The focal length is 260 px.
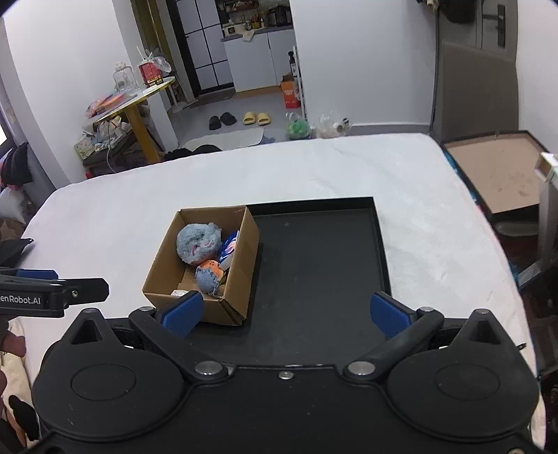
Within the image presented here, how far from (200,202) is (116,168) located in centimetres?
115.4

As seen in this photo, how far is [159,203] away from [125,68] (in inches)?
40.94

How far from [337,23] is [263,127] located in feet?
3.437

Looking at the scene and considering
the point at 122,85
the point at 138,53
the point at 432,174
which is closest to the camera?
the point at 432,174

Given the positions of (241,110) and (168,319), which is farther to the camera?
(241,110)

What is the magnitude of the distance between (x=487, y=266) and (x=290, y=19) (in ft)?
9.746

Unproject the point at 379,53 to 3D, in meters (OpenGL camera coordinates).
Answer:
(0.590, 1.113, -1.283)

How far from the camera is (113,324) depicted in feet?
0.244

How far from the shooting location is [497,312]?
1.082 feet

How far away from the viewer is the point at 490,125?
26.82 inches

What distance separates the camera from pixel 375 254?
0.470 meters

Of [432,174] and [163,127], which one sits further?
[163,127]

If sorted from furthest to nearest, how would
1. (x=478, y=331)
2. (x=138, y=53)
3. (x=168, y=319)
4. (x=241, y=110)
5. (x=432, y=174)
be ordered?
1. (x=241, y=110)
2. (x=138, y=53)
3. (x=432, y=174)
4. (x=168, y=319)
5. (x=478, y=331)

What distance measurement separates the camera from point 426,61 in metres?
1.261

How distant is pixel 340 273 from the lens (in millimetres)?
458

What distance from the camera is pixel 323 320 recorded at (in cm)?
40.3

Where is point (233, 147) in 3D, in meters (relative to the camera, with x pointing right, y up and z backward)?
(-0.378, 0.598, -1.799)

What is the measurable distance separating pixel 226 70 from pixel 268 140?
1.873m

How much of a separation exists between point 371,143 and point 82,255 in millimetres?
975

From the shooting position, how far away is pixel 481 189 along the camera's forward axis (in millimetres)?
535

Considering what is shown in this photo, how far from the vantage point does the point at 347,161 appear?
27.73 inches

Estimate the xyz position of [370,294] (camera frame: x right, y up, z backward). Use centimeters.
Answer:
(14.5, -10.9, -41.9)

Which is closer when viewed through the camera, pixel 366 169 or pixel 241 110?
pixel 366 169
